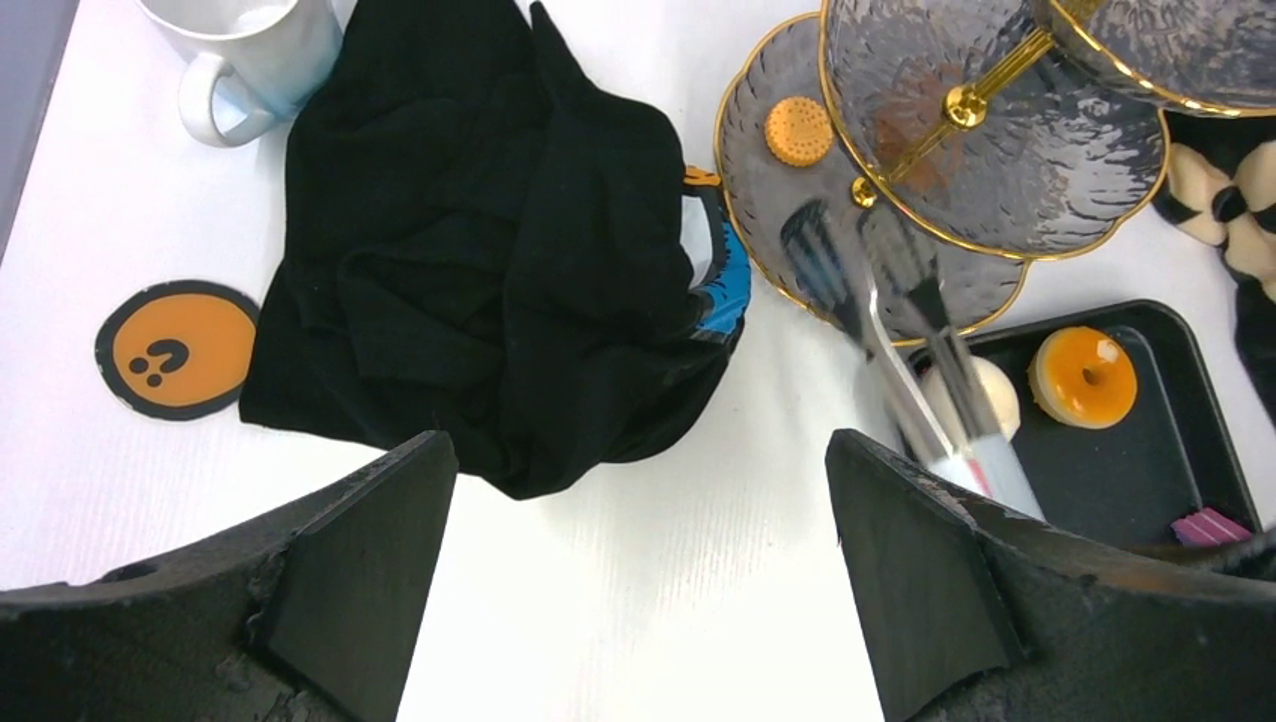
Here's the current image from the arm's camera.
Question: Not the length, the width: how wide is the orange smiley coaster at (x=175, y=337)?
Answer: Approximately 3.2 in.

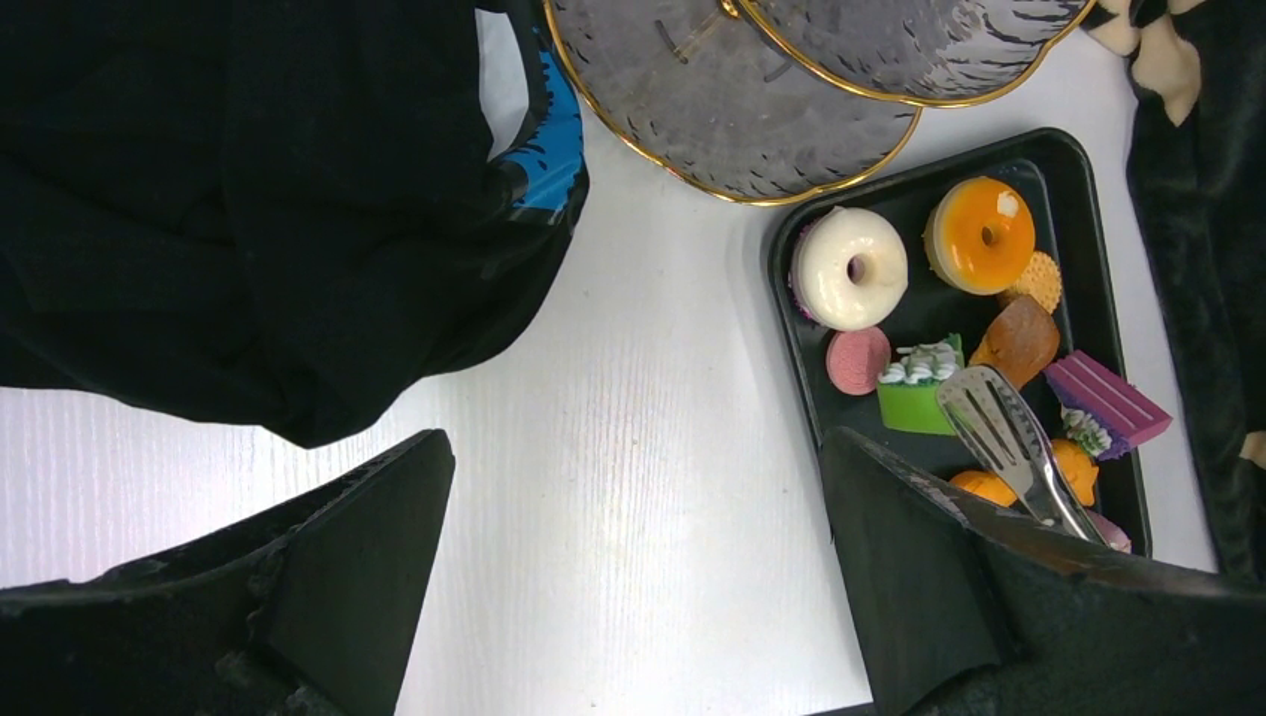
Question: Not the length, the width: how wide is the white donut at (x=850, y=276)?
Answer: Approximately 2.7 in.

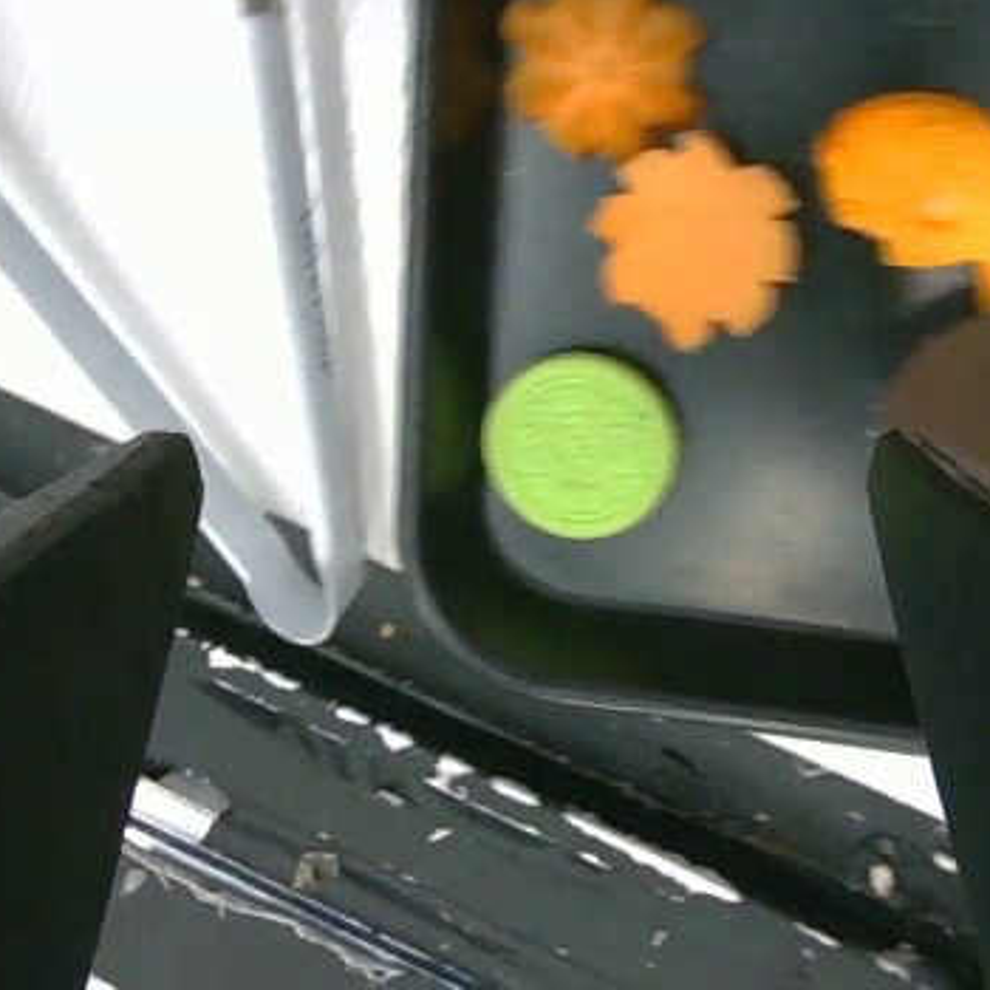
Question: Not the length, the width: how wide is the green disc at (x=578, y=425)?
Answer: Approximately 1.7 in.

